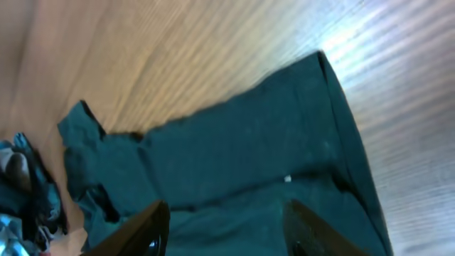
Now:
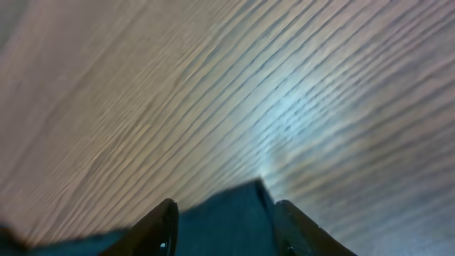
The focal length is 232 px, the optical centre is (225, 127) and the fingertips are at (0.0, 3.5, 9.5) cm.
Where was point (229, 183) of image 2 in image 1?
[288, 60]
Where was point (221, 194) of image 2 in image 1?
[278, 72]
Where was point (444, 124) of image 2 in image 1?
out of view
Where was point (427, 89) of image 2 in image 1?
out of view
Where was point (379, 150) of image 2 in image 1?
out of view
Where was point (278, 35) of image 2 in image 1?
out of view
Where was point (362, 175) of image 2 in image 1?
out of view
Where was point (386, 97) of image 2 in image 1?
out of view
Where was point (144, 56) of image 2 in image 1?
out of view
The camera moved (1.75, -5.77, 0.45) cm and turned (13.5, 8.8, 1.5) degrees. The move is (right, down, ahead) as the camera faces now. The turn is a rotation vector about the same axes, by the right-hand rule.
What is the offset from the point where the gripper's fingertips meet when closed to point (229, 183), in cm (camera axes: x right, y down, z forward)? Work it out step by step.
Same point in image 1: (288, 60)
Lens distortion: small
Corrected for the turn = (288, 60) rotated by (-13.5, -8.8, -1.5) degrees = (248, 117)
Shift in y = 117 − 183 = -66 px
Pixels from centre = 117 − 127 = -10 px
Depth = (focal length × move down − pixels from centre × move ahead) / shift = (232 × (-5.77) − (-10) × 0.45) / (-66) = (-1338.64 − (-4.5)) / (-66) = -1334.14 / (-66) = 20.2 cm
Right of the camera = (x − centre x) × depth / focal length = (229 − 225) × 20.2 / 232 = 0.3 cm
Down from the camera = (y − centre y) × depth / focal length = (183 − 127) × 20.2 / 232 = 4.9 cm
Offset = (right, down, depth) − fingertips = (0.3, 4.9, 20.2) − (0.0, 3.5, 9.5) = (0.3, 1.4, 10.7) cm
Between the fingers? no
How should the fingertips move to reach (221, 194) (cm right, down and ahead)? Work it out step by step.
Same point in image 1: (278, 72)
Lens distortion: small
Corrected for the turn = (278, 72) rotated by (-13.5, -8.8, -1.5) degrees = (240, 127)
Shift in y = 127 − 194 = -67 px
Pixels from centre = 127 − 127 = 0 px
Depth = (focal length × move down − pixels from centre × move ahead) / shift = (232 × (-5.77) − 0 × 0.45) / (-67) = (-1338.64 − 0) / (-67) = -1338.64 / (-67) = 20.0 cm
Right of the camera = (x − centre x) × depth / focal length = (221 − 225) × 20.0 / 232 = -0.3 cm
Down from the camera = (y − centre y) × depth / focal length = (194 − 127) × 20.0 / 232 = 5.8 cm
Offset = (right, down, depth) − fingertips = (-0.3, 5.8, 20.0) − (0.0, 3.5, 9.5) = (-0.3, 2.3, 10.5) cm
Between the fingers? no
